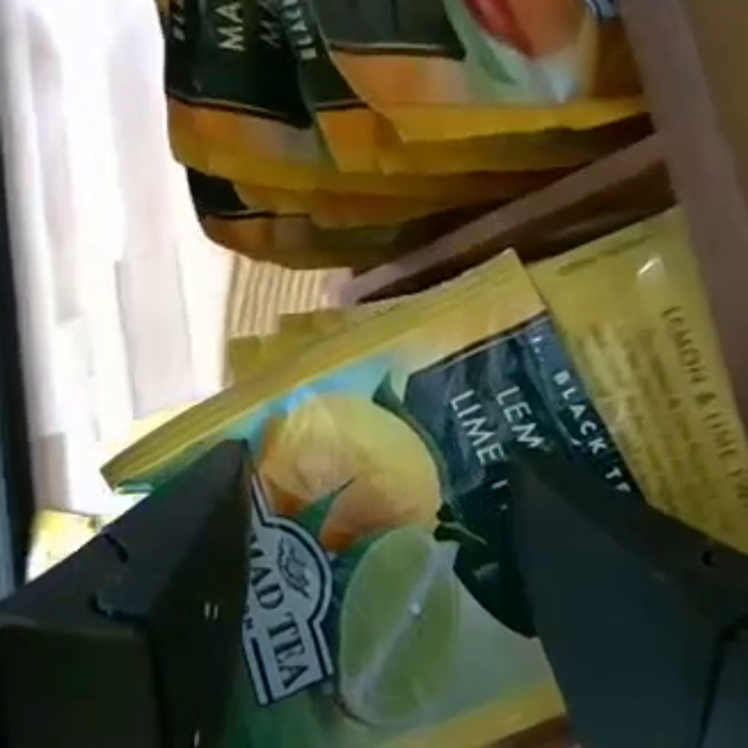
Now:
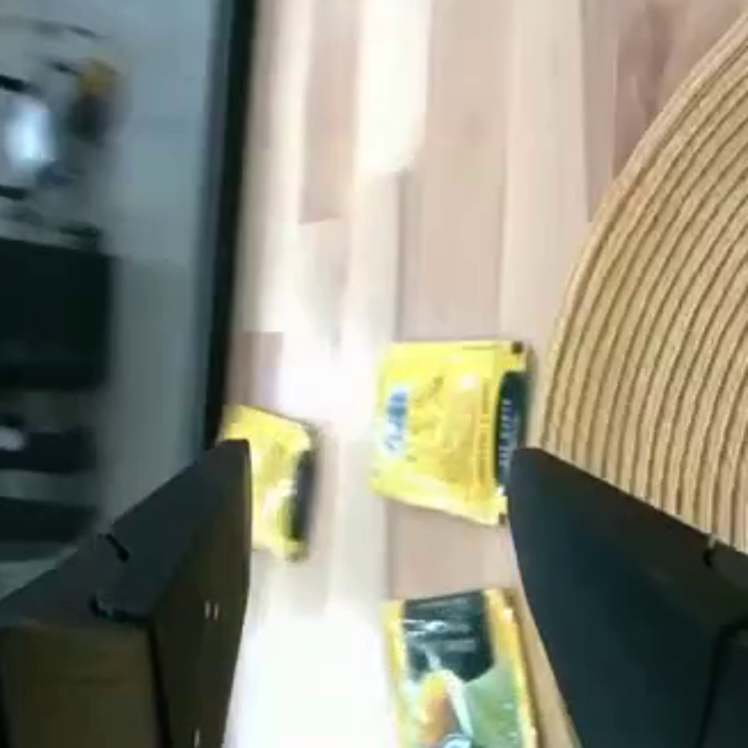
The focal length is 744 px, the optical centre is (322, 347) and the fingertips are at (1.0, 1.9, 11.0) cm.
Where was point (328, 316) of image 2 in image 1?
[89, 410]
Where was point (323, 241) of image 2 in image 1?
[75, 338]
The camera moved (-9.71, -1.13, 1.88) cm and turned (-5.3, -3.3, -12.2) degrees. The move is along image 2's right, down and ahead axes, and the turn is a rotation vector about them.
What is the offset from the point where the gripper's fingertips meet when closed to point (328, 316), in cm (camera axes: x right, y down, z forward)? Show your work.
Same point in image 1: (89, 410)
Lens distortion: small
With the camera's turn undone = (89, 410) rotated by (5.3, 3.3, 12.2) degrees = (134, 296)
Disparity in x = 134 − 328 = -194 px
Pixels from centre = 134 − 322 = -188 px
Depth = (focal length × move right − pixels from centre × move ahead) ÷ disparity = (744 × (-9.71) − (-188) × 1.88) ÷ (-194) = (-7224.24 − (-353.44)) ÷ (-194) = -6870.8 ÷ (-194) = 35.4 cm
Right of the camera = (x − centre x) × depth ÷ focal length = (328 − 322) × 35.4 ÷ 744 = 0.3 cm
Down from the camera = (y − centre y) × depth ÷ focal length = (316 − 347) × 35.4 ÷ 744 = -1.5 cm
Offset = (right, down, depth) − fingertips = (0.3, -1.5, 35.4) − (1.0, 1.9, 11.0) = (-0.7, -3.4, 24.4) cm
Between the fingers? no
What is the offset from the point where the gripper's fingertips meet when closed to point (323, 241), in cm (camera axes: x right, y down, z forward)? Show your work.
Same point in image 1: (75, 338)
Lens distortion: small
With the camera's turn undone = (75, 338) rotated by (5.3, 3.3, 12.2) degrees = (134, 223)
Disparity in x = 134 − 323 = -189 px
Pixels from centre = 134 − 322 = -188 px
Depth = (focal length × move right − pixels from centre × move ahead) ÷ disparity = (744 × (-9.71) − (-188) × 1.88) ÷ (-189) = (-7224.24 − (-353.44)) ÷ (-189) = -6870.8 ÷ (-189) = 36.4 cm
Right of the camera = (x − centre x) × depth ÷ focal length = (323 − 322) × 36.4 ÷ 744 = 0.0 cm
Down from the camera = (y − centre y) × depth ÷ focal length = (241 − 347) × 36.4 ÷ 744 = -5.2 cm
Offset = (right, down, depth) − fingertips = (0.0, -5.2, 36.4) − (1.0, 1.9, 11.0) = (-1.0, -7.1, 25.4) cm
Between the fingers? no
